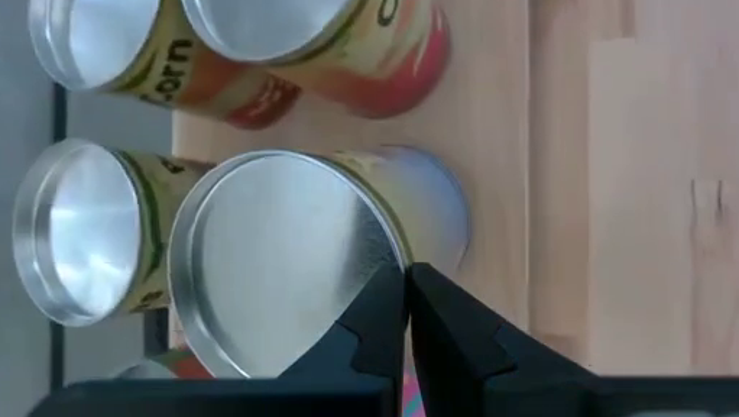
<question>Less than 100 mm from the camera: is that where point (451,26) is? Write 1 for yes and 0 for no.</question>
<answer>0</answer>
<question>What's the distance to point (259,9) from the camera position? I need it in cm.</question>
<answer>12.1 cm</answer>
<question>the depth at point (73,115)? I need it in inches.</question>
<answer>57.6 in</answer>
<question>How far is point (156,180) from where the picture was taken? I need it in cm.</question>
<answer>15.9 cm</answer>
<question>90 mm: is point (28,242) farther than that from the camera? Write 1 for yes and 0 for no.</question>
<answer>1</answer>
